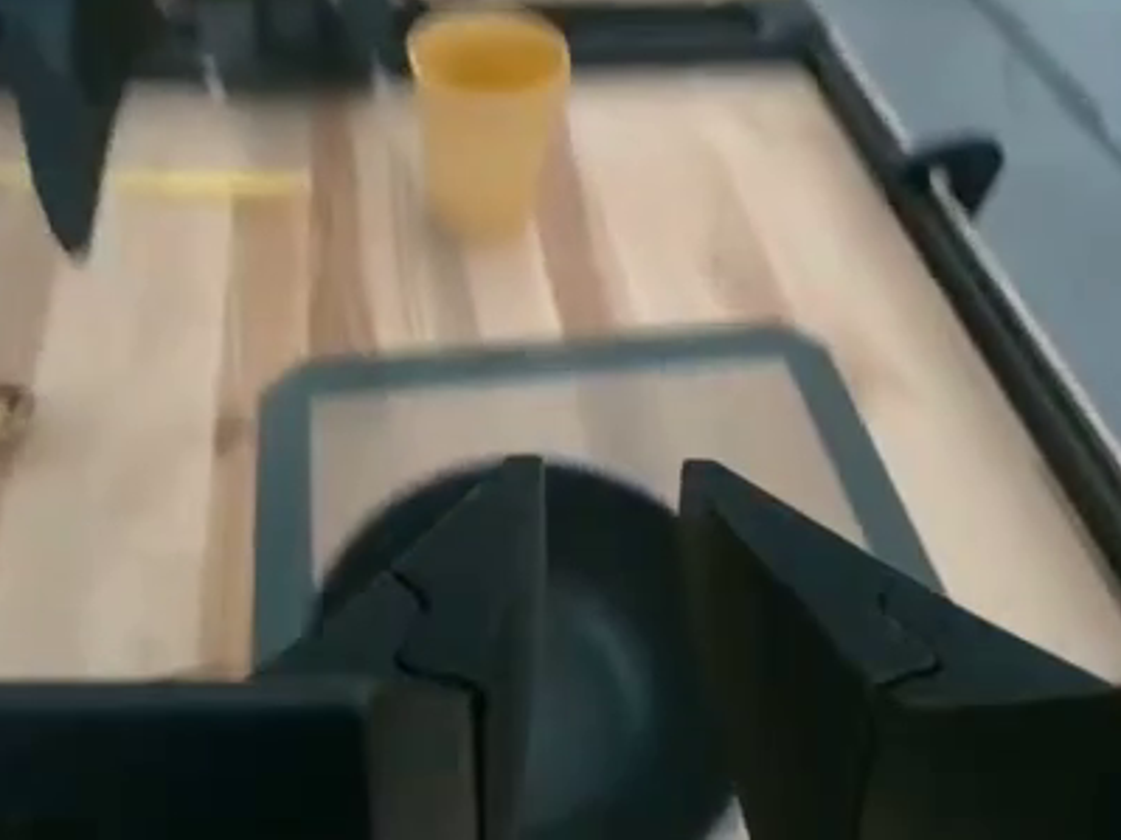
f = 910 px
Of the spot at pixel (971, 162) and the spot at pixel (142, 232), the spot at pixel (971, 162) is higher.
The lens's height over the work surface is 35.3 cm.
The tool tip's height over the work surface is 26.0 cm.
